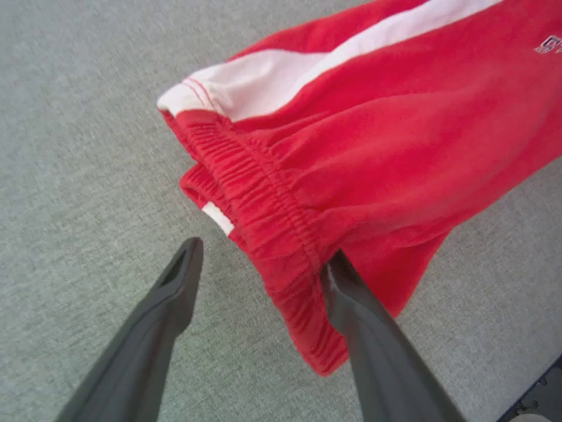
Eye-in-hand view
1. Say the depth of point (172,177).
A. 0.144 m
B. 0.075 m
A. 0.144 m
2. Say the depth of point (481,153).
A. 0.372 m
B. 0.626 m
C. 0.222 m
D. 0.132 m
D. 0.132 m
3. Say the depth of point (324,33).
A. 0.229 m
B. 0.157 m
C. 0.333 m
B. 0.157 m
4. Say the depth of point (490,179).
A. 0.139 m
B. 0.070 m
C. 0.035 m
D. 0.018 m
A. 0.139 m
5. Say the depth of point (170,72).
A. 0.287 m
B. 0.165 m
B. 0.165 m
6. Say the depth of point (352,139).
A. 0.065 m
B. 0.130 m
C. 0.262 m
B. 0.130 m
